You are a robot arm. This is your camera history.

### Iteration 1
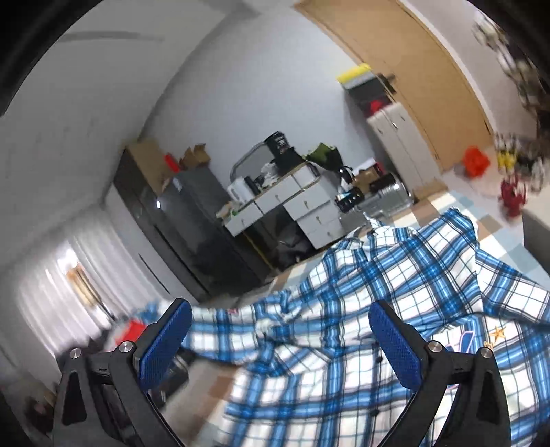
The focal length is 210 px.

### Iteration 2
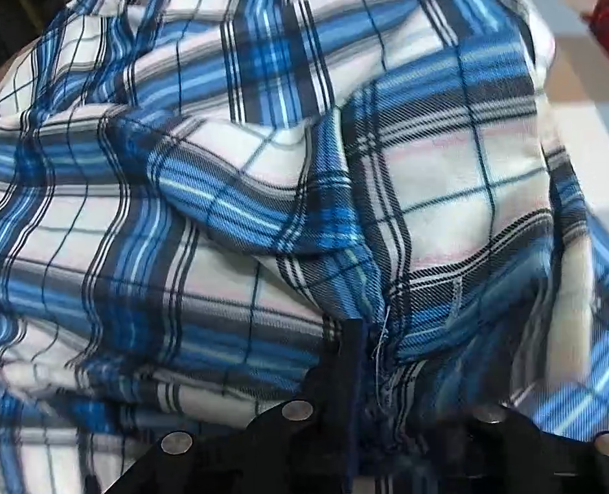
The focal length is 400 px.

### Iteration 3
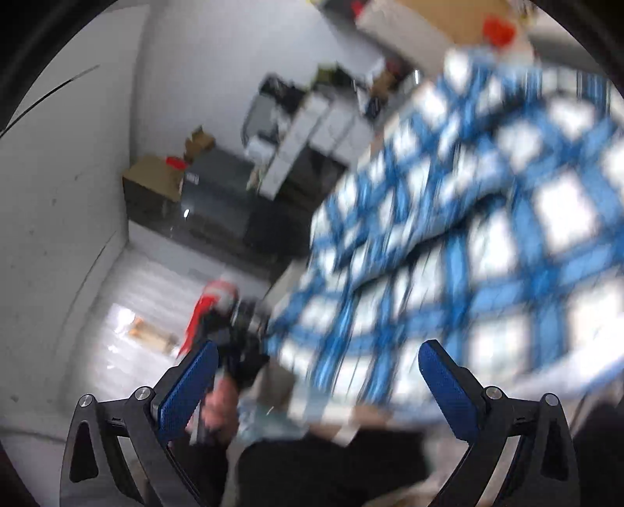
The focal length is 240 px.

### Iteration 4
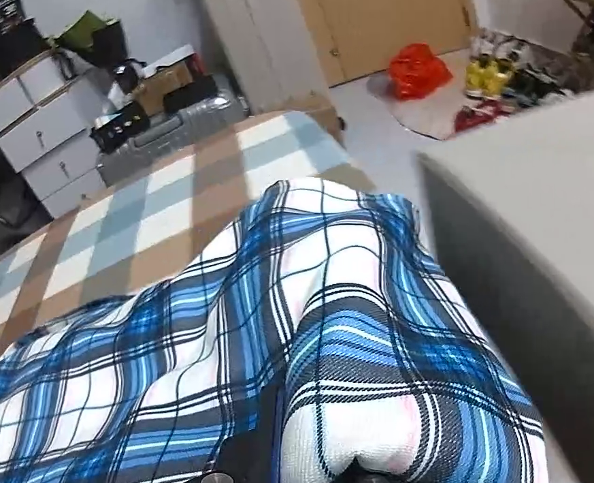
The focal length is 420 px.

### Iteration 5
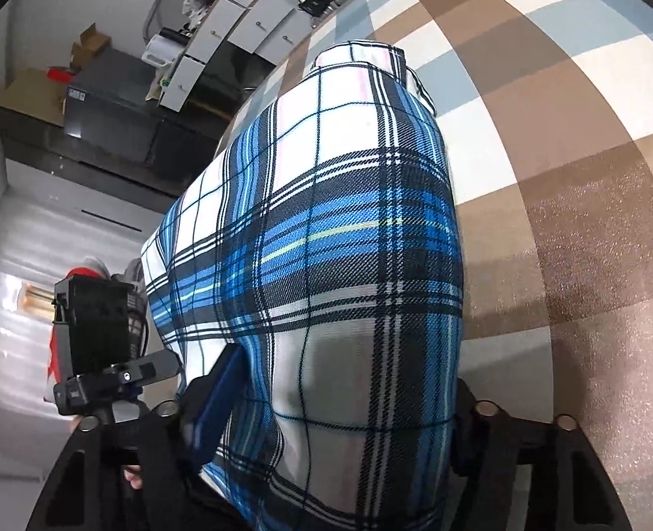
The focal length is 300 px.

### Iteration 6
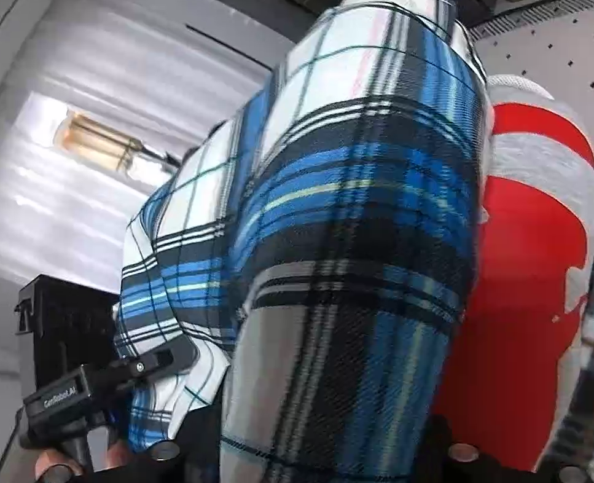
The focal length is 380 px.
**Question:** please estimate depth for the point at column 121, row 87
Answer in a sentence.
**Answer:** As far as I can tell, the point at column 121, row 87 is 7.4 ft from the camera.

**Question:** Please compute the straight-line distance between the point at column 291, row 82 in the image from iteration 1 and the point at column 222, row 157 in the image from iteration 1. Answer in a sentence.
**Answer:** A straight line from the point at column 291, row 82 in the image from iteration 1 to the point at column 222, row 157 in the image from iteration 1 would be 3.4 ft long.

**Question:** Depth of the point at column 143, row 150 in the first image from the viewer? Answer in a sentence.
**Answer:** The camera sees the point at column 143, row 150 in the first image at a depth of 6.6 ft.

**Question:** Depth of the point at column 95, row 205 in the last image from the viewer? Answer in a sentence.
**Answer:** The point at column 95, row 205 in the last image sits 7.6 ft from the camera.

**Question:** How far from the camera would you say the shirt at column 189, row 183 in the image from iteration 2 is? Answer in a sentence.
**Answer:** The range from the camera to the shirt at column 189, row 183 in the image from iteration 2 is 0.5 ft.

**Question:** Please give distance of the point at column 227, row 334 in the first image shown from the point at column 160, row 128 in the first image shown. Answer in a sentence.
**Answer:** Measured point to point, the point at column 227, row 334 in the first image shown and the point at column 160, row 128 in the first image shown are 8.9 ft apart.

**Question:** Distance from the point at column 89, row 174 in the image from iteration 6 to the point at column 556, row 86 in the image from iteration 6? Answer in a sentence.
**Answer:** The vector from the point at column 556, row 86 in the image from iteration 6 to the point at column 89, row 174 in the image from iteration 6 has a length of 8.5 ft.

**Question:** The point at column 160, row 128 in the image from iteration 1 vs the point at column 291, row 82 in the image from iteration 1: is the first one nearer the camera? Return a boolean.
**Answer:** False

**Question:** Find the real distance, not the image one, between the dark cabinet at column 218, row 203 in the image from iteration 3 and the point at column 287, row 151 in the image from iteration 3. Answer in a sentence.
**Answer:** Between the dark cabinet at column 218, row 203 in the image from iteration 3 and the point at column 287, row 151 in the image from iteration 3, the distance is 2.6 ft.

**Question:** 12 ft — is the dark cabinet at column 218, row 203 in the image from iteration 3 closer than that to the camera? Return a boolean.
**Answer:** True

